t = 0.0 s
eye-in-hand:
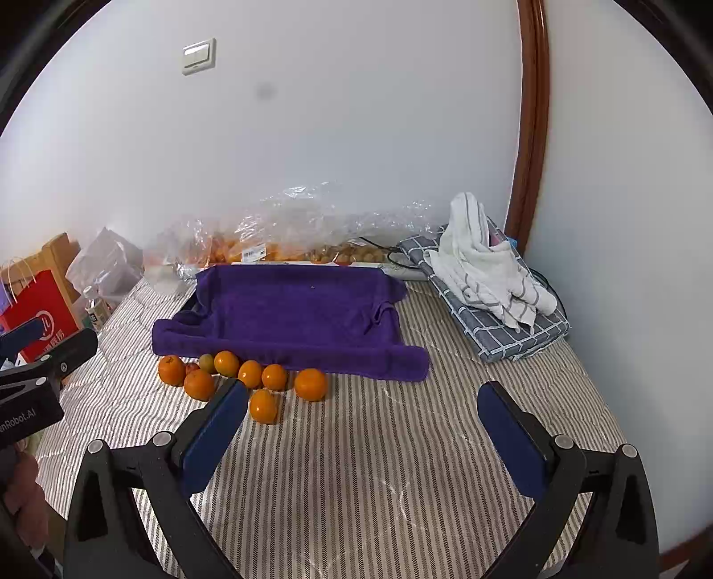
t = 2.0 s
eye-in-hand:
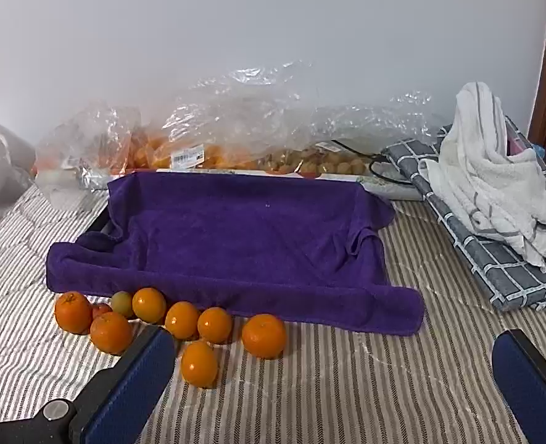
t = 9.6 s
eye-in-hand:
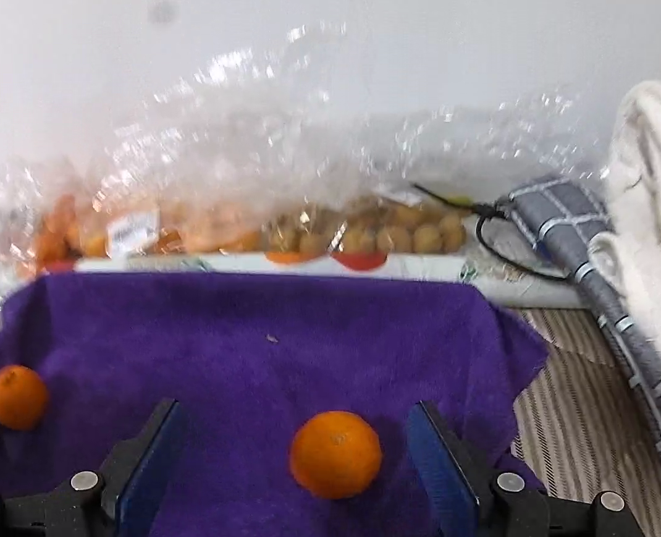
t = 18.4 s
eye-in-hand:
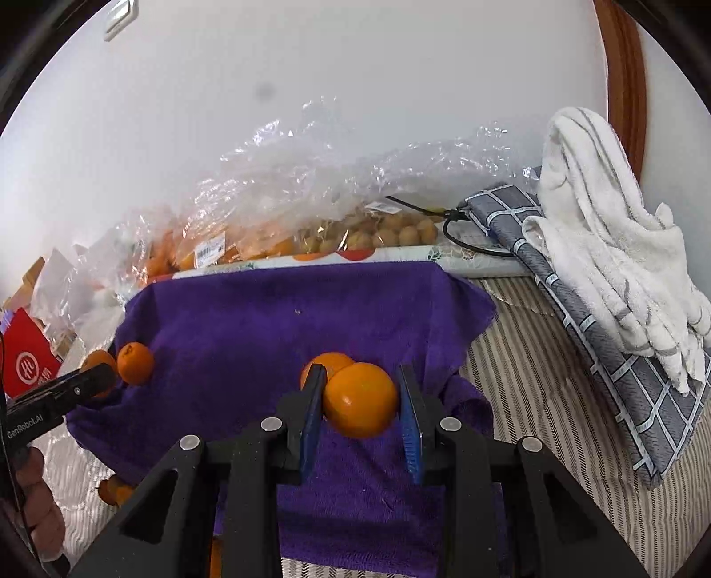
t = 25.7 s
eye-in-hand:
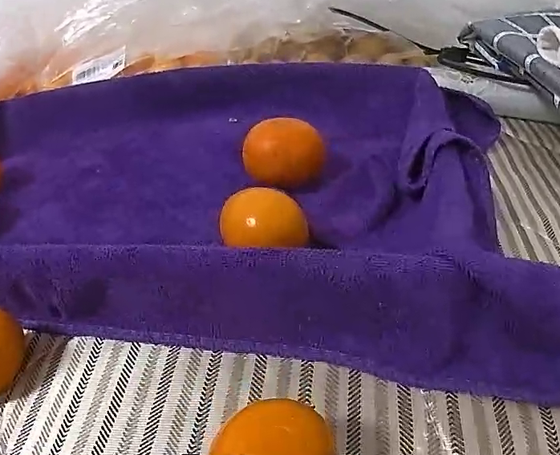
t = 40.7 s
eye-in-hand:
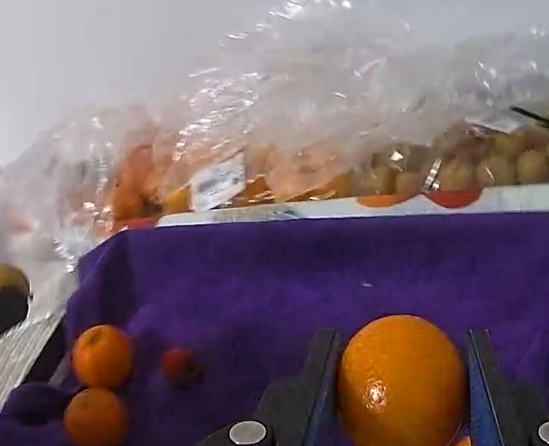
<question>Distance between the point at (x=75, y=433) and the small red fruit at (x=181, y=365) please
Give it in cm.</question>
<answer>7.7 cm</answer>
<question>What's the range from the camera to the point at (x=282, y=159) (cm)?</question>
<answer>36.7 cm</answer>
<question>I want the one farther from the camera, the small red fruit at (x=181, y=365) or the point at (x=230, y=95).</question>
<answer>the point at (x=230, y=95)</answer>
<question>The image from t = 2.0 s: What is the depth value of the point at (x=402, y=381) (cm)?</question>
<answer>28.9 cm</answer>
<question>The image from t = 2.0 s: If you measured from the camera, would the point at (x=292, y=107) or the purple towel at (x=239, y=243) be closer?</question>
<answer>the purple towel at (x=239, y=243)</answer>
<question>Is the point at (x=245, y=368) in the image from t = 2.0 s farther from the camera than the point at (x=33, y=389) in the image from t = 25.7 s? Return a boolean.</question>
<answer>true</answer>
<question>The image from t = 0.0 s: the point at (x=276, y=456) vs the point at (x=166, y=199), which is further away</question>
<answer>the point at (x=166, y=199)</answer>
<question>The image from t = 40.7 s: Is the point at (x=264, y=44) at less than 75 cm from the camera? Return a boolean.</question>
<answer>true</answer>
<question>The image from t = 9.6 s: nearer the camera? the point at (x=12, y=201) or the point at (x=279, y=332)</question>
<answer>the point at (x=279, y=332)</answer>
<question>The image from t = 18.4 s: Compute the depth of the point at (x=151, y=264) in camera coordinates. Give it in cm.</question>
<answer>29.1 cm</answer>
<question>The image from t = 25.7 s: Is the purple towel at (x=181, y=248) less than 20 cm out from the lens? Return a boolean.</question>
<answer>true</answer>
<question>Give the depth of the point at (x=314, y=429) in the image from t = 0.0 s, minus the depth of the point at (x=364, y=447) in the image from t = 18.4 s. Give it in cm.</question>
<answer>13.2 cm</answer>
